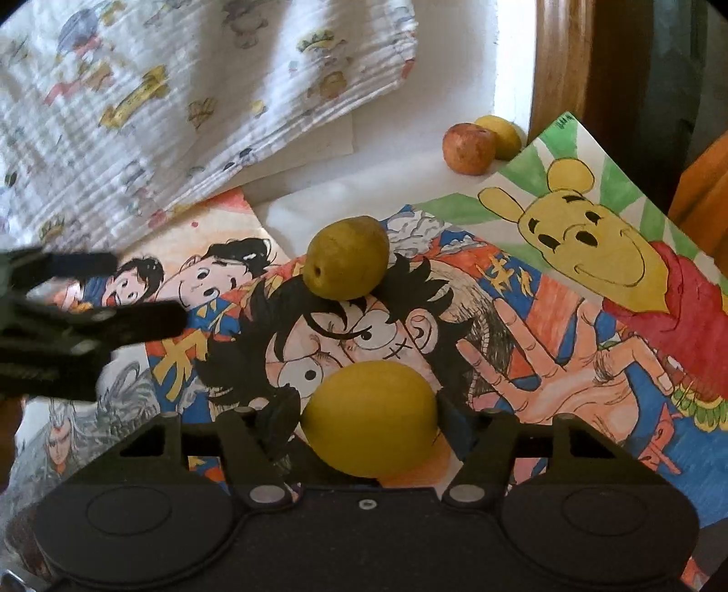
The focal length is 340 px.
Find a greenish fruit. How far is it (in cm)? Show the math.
Location: (346, 257)
Edges: (303, 267), (389, 252)
Span in the image = √((389 − 303)² + (267 − 252)²) = 87 px
Actual span ≈ 5.8 cm
Distance from the camera = focal length × actual span ÷ span in the image = 340 × 5.8 ÷ 87 = 22.7 cm
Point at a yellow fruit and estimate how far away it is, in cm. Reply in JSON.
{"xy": [370, 417], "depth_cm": 12.3}
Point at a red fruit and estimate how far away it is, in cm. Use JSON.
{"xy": [469, 148], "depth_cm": 33.7}
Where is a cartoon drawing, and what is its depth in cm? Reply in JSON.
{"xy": [523, 319], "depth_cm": 20.2}
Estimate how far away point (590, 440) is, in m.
0.070
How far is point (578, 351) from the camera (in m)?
0.173
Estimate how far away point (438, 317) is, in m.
0.227
